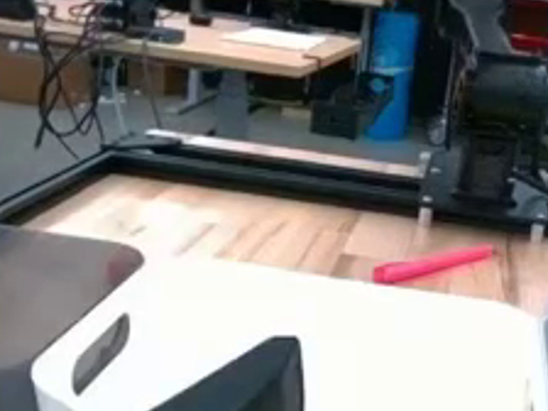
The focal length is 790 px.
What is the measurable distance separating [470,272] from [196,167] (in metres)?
0.318

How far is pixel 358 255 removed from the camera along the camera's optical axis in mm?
681

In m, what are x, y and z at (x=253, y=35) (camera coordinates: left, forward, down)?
(0.045, 2.235, -0.461)

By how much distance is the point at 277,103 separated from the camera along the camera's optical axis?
2.651 m

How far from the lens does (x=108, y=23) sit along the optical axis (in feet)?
6.883

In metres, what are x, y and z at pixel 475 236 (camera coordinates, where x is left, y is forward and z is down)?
(-0.194, 0.744, 0.029)

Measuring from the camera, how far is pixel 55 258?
1.569 feet

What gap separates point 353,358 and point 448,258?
0.300 m

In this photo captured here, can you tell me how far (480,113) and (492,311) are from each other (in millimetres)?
388

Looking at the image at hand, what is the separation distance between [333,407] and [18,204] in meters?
0.411

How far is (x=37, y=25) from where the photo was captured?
2.085 meters

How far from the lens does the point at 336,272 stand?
64.5 centimetres

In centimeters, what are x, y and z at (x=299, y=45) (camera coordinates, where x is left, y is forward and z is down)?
(-7.6, 210.7, -41.4)

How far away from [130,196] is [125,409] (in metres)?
0.449

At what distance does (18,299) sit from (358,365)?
210 millimetres

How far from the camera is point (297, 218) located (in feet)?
2.496

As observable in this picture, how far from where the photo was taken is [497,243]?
2.376ft

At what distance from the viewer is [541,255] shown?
2.306 ft
